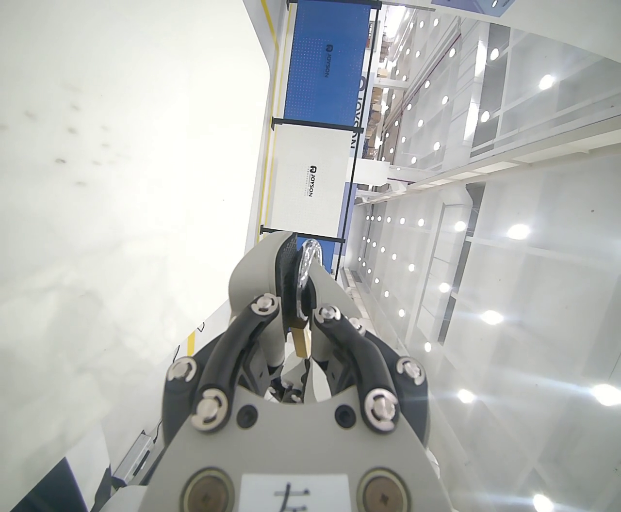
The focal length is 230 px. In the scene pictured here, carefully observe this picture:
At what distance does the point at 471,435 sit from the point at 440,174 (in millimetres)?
7785

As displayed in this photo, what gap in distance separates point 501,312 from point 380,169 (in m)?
6.12

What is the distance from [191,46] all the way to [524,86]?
7327 mm

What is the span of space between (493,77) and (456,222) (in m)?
4.07

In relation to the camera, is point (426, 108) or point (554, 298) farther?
point (426, 108)

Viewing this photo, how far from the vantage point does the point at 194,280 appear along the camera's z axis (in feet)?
1.36

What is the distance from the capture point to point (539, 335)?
4.78m

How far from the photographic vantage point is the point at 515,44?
4.47m

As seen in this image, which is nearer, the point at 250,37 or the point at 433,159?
the point at 250,37

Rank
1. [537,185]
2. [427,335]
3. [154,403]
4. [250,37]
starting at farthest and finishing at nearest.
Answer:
1. [427,335]
2. [537,185]
3. [154,403]
4. [250,37]

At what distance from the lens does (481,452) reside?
5.44 meters

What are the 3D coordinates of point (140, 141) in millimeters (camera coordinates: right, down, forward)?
(-166, -118, 230)

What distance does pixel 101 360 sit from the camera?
0.787 feet

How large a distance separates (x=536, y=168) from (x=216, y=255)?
25.892 ft

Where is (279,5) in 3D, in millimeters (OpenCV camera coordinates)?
(-243, -2785, 2375)

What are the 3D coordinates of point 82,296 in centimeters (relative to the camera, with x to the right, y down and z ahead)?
(-20.2, 3.7, 20.2)

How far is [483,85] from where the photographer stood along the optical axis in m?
5.80

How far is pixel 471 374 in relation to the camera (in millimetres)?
6115

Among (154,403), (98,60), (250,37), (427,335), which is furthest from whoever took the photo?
(427,335)

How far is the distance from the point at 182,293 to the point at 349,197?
2.86 metres

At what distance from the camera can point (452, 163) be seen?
7090mm

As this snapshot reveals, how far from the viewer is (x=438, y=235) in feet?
26.56

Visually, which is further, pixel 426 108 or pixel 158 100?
pixel 426 108
